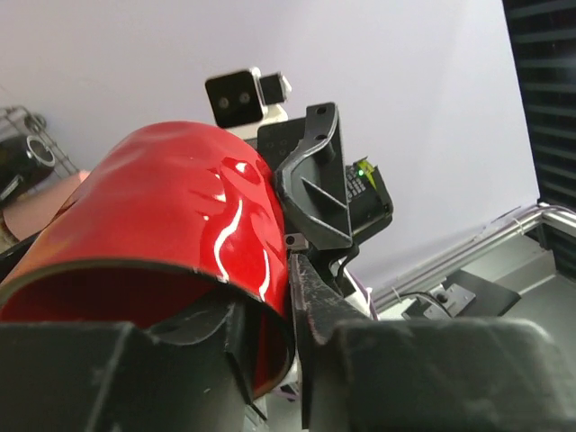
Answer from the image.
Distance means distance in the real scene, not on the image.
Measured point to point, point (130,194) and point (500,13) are 32.0 inches apart.
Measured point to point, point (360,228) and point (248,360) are 8.9 inches apart.
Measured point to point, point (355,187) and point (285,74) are 17.2 inches apart.
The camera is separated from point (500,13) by 26.1 inches.
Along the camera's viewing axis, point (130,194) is 4.1 inches out.
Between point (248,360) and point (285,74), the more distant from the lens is point (285,74).
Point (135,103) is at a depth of 25.3 inches.
